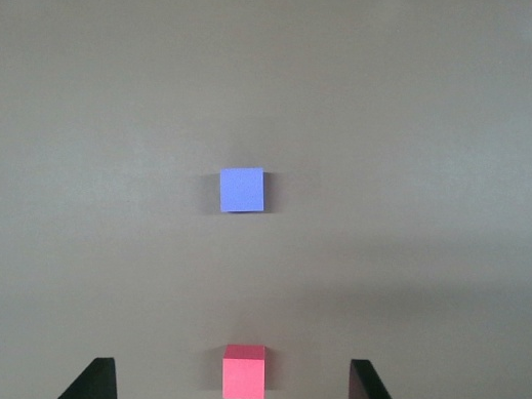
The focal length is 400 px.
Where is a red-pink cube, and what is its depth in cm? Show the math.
Pixel: (245, 372)
Edge pixels: (222, 372), (264, 372)
Size in the image = 264 − 222 = 42 px
Physical size ≈ 6.2 cm
Depth = focal length × physical size ÷ size in the image = 400 × 6.2 ÷ 42 = 59.0 cm
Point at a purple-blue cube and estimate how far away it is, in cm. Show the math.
Pixel: (243, 189)
Edge pixels: (219, 190), (264, 190)
Size in the image = 264 − 219 = 45 px
Physical size ≈ 6.3 cm
Depth = focal length × physical size ÷ size in the image = 400 × 6.3 ÷ 45 = 56.0 cm
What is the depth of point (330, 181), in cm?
61.6
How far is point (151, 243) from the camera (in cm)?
62.6
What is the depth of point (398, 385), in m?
0.633
